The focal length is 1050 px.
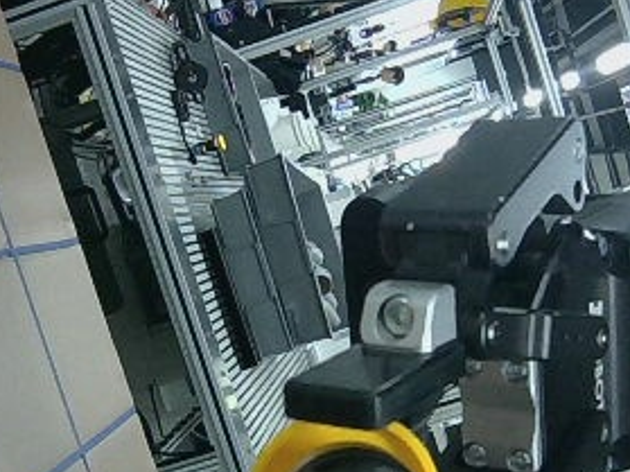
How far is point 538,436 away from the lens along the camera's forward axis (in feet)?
0.822

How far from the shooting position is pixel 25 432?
41.64 inches

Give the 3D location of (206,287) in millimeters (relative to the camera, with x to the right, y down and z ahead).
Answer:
(-221, 106, 2134)

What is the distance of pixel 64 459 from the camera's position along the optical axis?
113.1cm

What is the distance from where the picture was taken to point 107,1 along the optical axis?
2.027 m

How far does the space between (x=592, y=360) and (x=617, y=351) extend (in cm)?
2.3

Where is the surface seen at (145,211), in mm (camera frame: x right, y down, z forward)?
(-319, -46, 1980)

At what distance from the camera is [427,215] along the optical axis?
22.3cm

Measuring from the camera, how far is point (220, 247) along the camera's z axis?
7.539 ft

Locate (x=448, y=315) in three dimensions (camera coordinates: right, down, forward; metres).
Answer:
(0.027, 0.016, 0.211)

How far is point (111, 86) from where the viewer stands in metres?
1.979

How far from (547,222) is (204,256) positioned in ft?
6.386

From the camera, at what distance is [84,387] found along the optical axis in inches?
49.75

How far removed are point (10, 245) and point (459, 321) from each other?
1.028 metres

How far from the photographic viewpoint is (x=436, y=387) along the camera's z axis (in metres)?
0.206
